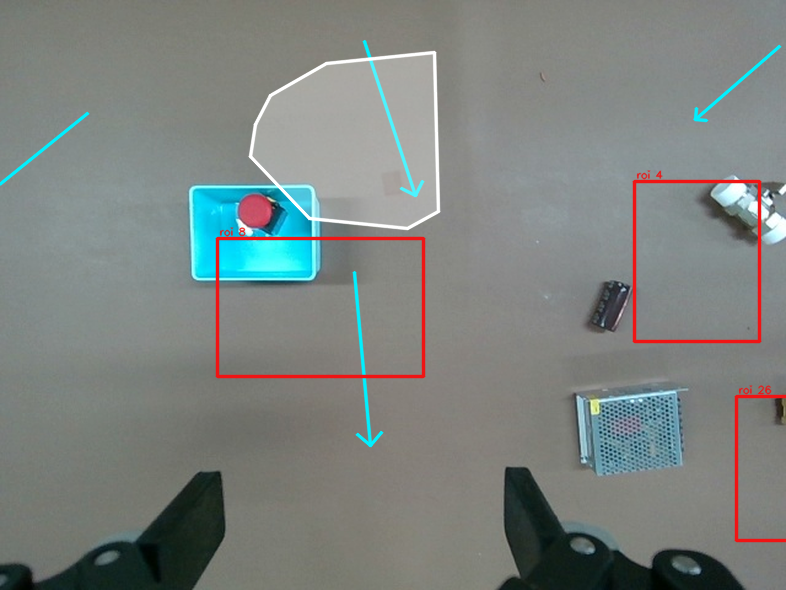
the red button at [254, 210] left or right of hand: left
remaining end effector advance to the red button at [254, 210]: 38.0 cm
